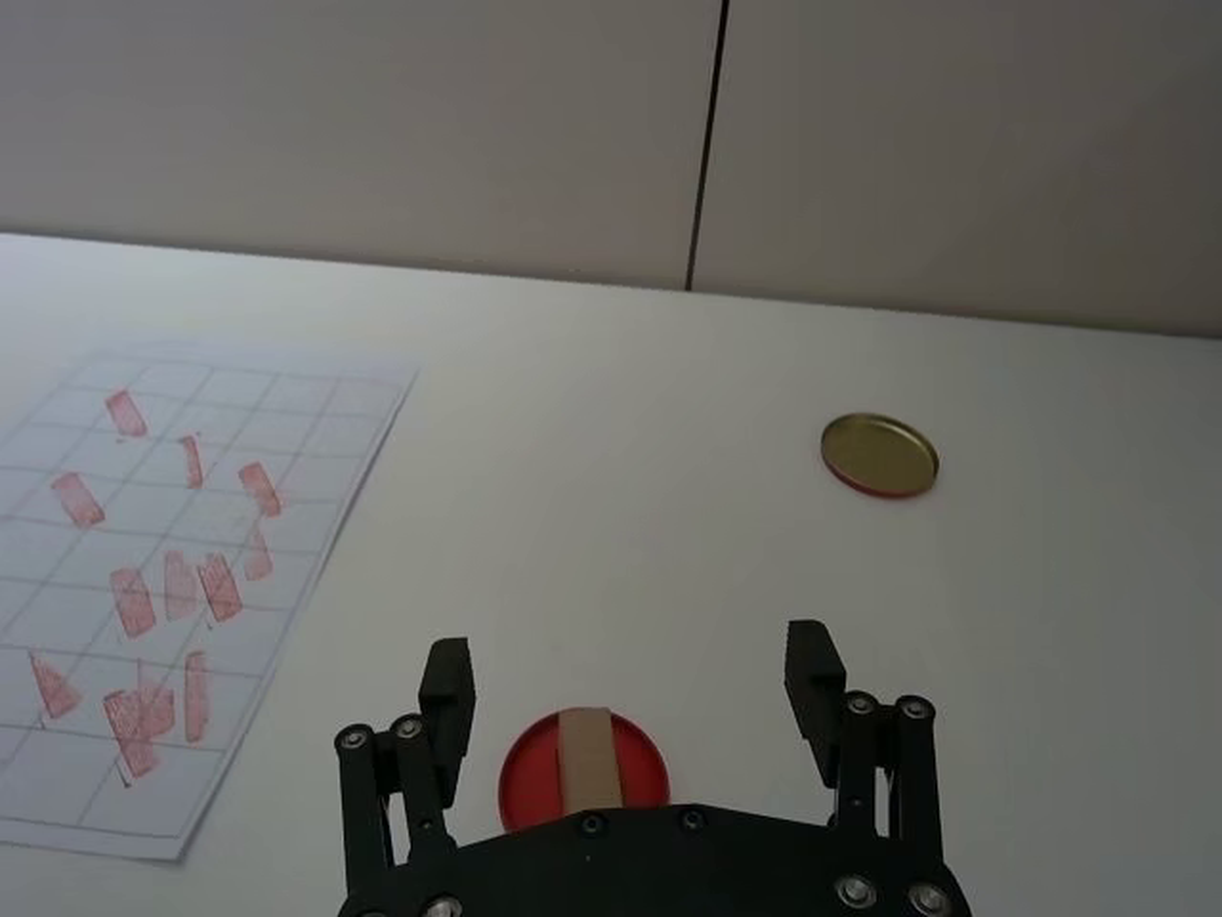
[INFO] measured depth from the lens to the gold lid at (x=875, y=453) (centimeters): 41
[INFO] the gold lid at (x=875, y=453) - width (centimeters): 6
